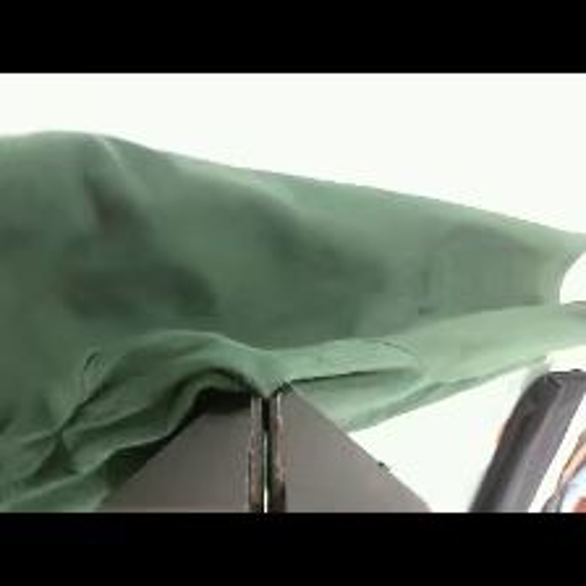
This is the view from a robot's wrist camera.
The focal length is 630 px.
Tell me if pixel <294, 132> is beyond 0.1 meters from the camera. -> Yes
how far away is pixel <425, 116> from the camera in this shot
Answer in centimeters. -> 33.7 centimeters
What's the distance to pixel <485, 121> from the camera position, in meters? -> 0.387 meters
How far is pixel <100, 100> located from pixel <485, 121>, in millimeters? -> 268 millimeters
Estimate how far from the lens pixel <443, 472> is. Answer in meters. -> 0.622 meters
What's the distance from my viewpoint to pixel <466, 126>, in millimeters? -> 374 millimeters
